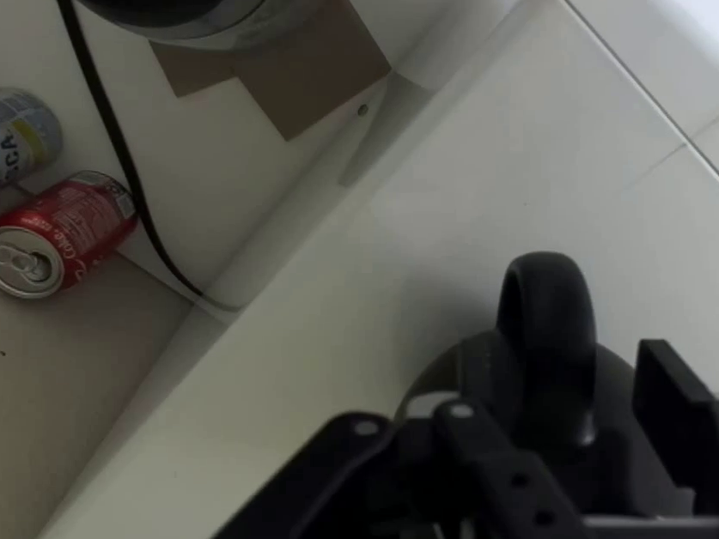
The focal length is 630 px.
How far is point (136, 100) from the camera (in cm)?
50.2
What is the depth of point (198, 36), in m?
0.326
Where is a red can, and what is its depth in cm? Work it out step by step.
Location: (49, 239)
Edge pixels: (36, 196), (83, 276)
Size in pixels = √((83 - 36)² + (276 - 196)²) = 93 px
Actual size ≈ 6.5 cm
Depth = focal length × actual size / size in pixels = 630 × 6.5 / 93 = 44.0 cm
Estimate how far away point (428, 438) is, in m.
0.124
